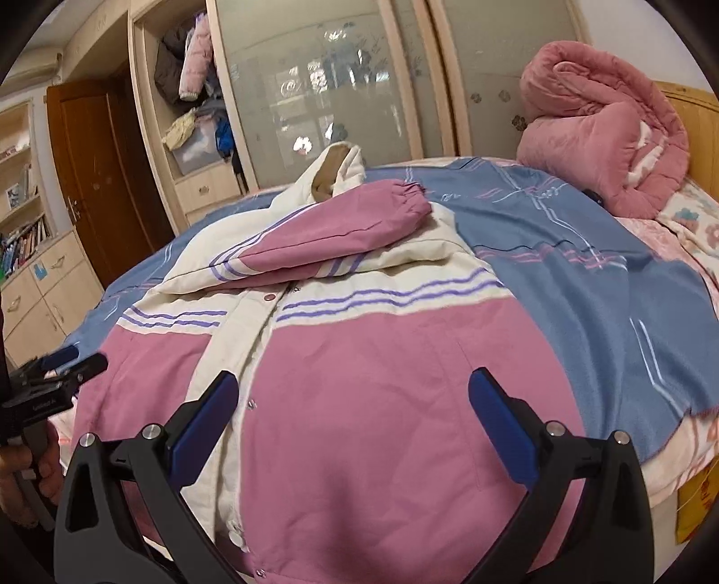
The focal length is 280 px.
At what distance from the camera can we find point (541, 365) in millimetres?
175

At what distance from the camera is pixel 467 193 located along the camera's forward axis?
592 mm

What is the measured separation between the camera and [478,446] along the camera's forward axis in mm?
148

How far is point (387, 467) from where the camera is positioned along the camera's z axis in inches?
6.08

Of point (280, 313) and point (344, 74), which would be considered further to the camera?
point (344, 74)

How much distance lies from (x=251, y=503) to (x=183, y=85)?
5.152 ft

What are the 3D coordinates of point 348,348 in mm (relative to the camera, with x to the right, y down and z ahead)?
(-6, 46, 228)

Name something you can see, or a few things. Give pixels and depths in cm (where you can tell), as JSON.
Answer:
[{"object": "bed", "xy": [692, 225]}, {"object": "brown door", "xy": [99, 180]}, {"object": "rolled pink quilt", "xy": [598, 117]}, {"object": "blue striped blanket", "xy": [562, 252], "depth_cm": 29.3}, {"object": "pink-and-cream striped padded jacket", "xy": [382, 382], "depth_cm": 19.5}]

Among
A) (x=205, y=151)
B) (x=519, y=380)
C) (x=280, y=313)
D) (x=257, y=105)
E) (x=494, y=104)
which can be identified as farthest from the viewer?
(x=205, y=151)

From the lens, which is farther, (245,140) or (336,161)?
(245,140)

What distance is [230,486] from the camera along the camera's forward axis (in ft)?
0.545

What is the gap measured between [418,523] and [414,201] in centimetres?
32.0

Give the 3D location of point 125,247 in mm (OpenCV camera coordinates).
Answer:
(-1807, -362, 1590)

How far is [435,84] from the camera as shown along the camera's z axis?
88.8cm

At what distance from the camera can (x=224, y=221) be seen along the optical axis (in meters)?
0.434

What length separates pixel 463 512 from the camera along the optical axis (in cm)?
12.3

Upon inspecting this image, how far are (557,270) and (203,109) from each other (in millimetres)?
1584

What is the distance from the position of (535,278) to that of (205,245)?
459 millimetres
